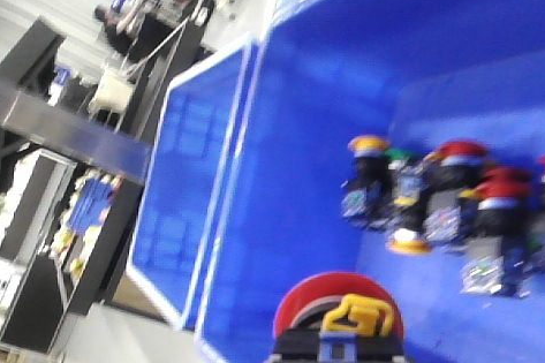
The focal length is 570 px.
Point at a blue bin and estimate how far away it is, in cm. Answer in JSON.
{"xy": [205, 98], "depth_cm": 93.1}
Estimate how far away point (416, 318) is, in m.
0.522
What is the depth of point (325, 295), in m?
0.158
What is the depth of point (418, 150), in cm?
56.4
